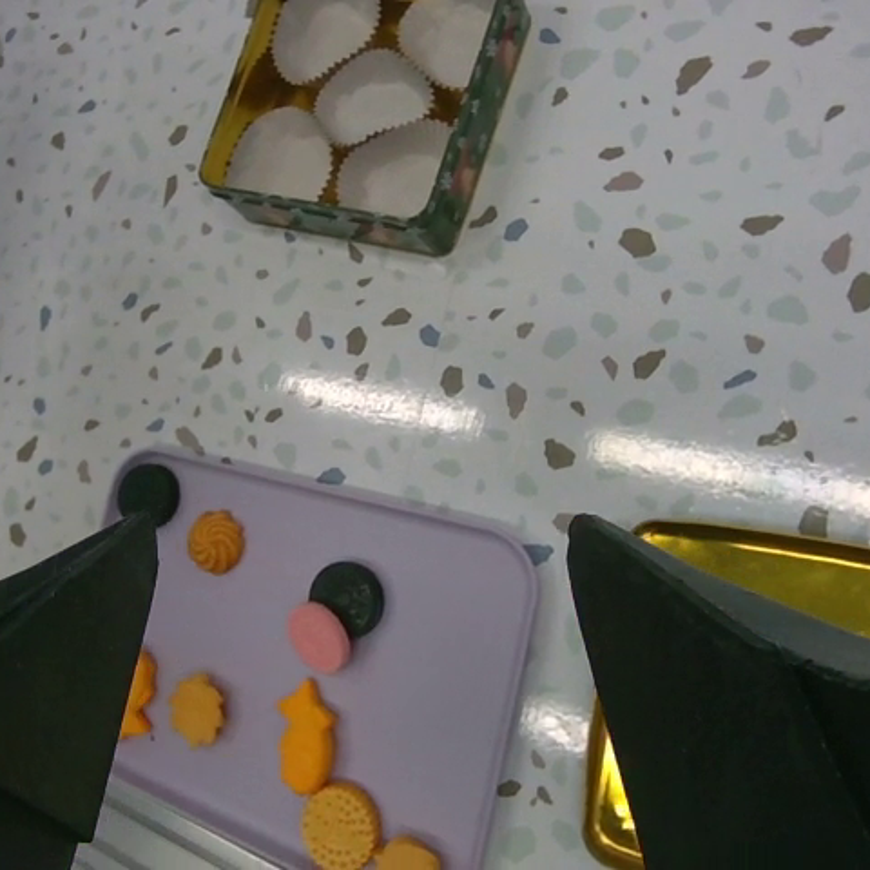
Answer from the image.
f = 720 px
The gripper must shift which way to line up with the pink cookie, left or right?
I'd say left.

How far forward of the tool tip is the pink cookie, along the tool axis? Roughly is fine.
99mm ahead.

I need to know whether the tray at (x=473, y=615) is less than 100mm from the hand's fingertips.
No

